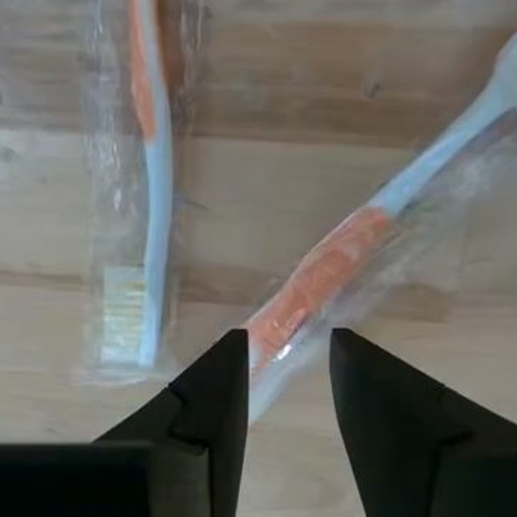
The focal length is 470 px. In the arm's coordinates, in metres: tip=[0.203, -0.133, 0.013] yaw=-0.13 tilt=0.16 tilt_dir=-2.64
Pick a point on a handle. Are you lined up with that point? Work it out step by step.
Handle: at (319, 280)
Going straight down, the gripper lands at: (290, 298)
Offset right in the picture: about 0.008 m
Offset up in the picture: about 0.006 m
Picture right, in the arm's axes = (cos(yaw), sin(yaw)) = (cos(-0.13), sin(-0.13)) = (0.992, -0.130)
Picture up, in the arm's axes = (-sin(yaw), cos(yaw)) = (0.130, 0.992)
Move = offset right * picture right + offset up * picture up = 0.008 * (0.992, -0.130) + 0.006 * (0.130, 0.992) = (0.009, 0.005) m
New position = tip + move = (0.203, -0.133) + (0.009, 0.005) = (0.212, -0.128) m
Length of the move = sqrt(0.009^2 + 0.005^2) = 0.010 m
Lined up (within 0.02 m)? 0.010 < 0.02, so yes
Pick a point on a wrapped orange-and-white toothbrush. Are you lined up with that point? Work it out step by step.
Wrapped orange-and-white toothbrush: at (412, 187)
Going straight down, the gripper lands at: (290, 298)
Offset right in the picture: about 0.029 m
Offset up in the picture: about 0.033 m
Picture right, in the arm's axes = (cos(yaw), sin(yaw)) = (cos(-0.13), sin(-0.13)) = (0.992, -0.130)
Picture up, in the arm's axes = (-sin(yaw), cos(yaw)) = (0.130, 0.992)
Move = offset right * picture right + offset up * picture up = 0.029 * (0.992, -0.130) + 0.033 * (0.130, 0.992) = (0.033, 0.029) m
New position = tip + move = (0.203, -0.133) + (0.033, 0.029) = (0.236, -0.104) m
Length of the move = sqrt(0.033^2 + 0.029^2) = 0.044 m
Lined up (within 0.02 m)? 0.044 >= 0.02, so no
